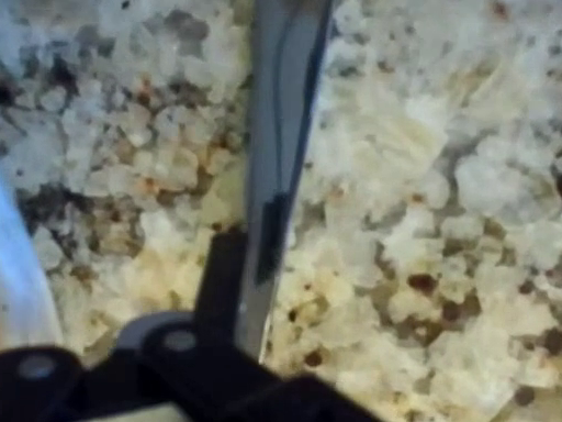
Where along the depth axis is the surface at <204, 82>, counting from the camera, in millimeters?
186
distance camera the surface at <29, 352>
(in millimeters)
111
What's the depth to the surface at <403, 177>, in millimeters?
182
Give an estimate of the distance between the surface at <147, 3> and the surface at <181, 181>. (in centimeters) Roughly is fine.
4
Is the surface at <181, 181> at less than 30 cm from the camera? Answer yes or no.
yes
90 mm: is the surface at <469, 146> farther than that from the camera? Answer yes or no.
yes
